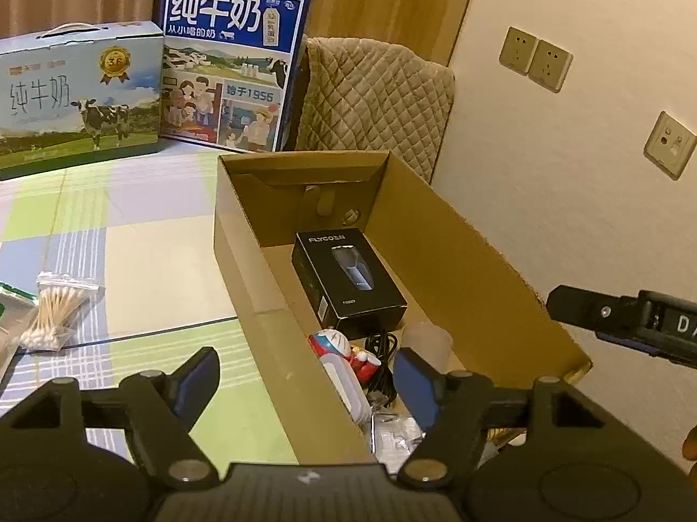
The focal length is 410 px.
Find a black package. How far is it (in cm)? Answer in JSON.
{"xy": [352, 295], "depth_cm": 39.5}
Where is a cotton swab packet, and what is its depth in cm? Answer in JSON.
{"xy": [61, 293], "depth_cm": 35.8}
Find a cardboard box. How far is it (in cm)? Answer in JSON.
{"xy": [455, 281], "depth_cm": 40.8}
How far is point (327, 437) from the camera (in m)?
0.233
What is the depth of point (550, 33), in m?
0.609
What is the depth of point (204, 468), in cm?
6.1
